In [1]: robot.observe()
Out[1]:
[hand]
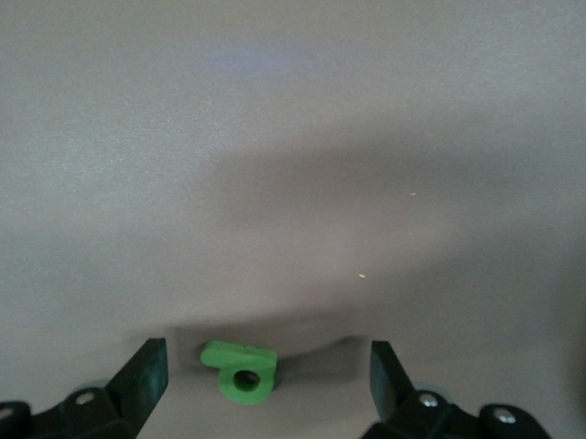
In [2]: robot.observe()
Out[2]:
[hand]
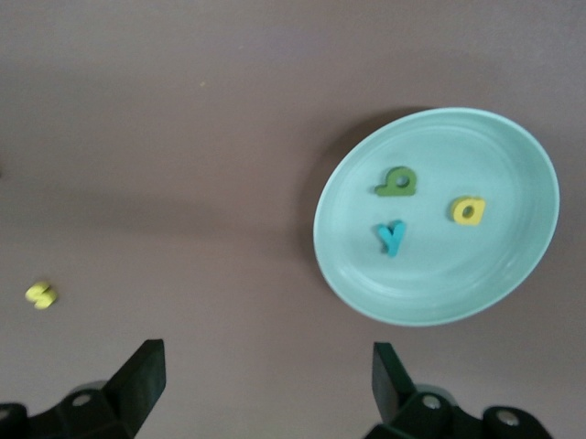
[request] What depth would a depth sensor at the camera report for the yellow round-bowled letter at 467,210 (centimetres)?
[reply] 30.5 cm or so.
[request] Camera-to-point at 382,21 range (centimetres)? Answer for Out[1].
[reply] 13.3 cm.
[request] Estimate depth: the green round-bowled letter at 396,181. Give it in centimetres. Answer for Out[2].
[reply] The depth is 29.2 cm.
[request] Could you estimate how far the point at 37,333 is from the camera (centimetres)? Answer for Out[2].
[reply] The camera is 38.0 cm from the point at 37,333.
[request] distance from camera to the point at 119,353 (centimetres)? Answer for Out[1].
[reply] 15.6 cm.
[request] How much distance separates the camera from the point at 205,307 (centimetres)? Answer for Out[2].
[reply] 36.1 cm from the camera.
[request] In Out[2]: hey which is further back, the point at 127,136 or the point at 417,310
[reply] That's the point at 417,310.
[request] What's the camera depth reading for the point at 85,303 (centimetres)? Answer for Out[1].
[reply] Somewhere near 15.2 cm.
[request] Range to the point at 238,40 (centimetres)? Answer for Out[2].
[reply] Close to 25.7 cm.
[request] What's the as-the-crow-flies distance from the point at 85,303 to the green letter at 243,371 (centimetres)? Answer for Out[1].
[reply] It's about 7.5 cm.
